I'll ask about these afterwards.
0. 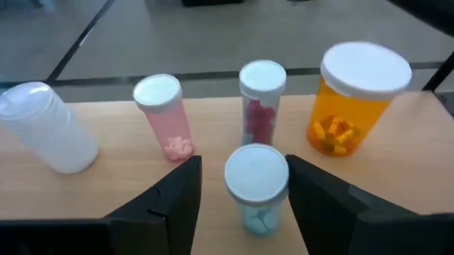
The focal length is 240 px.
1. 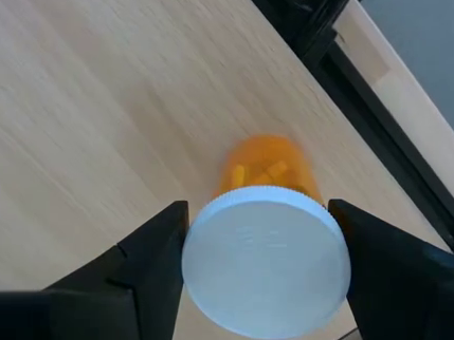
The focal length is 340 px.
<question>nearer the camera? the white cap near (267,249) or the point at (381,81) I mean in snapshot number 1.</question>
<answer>white cap near (267,249)</answer>
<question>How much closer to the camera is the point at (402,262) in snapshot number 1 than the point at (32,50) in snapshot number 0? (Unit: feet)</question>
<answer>6</answer>
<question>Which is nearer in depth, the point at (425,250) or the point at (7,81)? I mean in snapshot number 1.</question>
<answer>point at (425,250)</answer>
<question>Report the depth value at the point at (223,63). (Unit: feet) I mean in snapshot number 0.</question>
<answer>6</answer>
